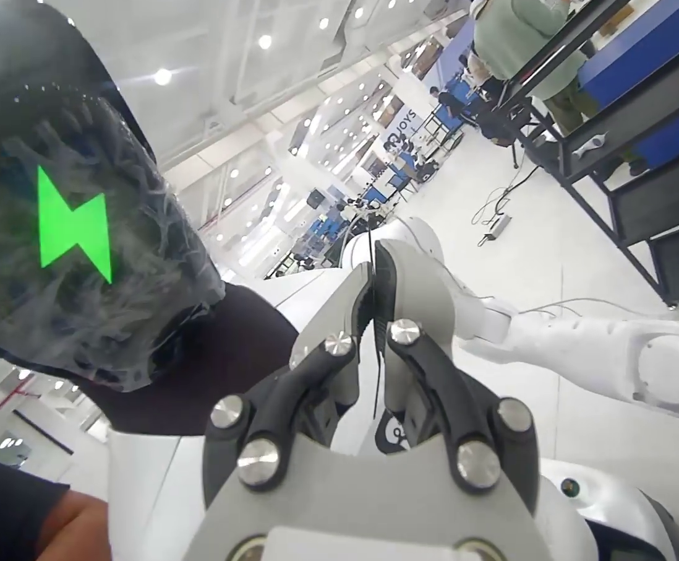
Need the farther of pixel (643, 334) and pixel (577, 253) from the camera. Pixel (577, 253).
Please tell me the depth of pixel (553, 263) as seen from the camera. Around 189.0 cm.
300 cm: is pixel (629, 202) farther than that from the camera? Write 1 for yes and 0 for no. 0
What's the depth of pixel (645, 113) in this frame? Around 77.7 cm.
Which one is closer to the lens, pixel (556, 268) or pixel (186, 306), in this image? Pixel (186, 306).
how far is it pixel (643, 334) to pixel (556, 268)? Around 187.4 cm.
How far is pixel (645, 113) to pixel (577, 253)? Around 121.4 cm.
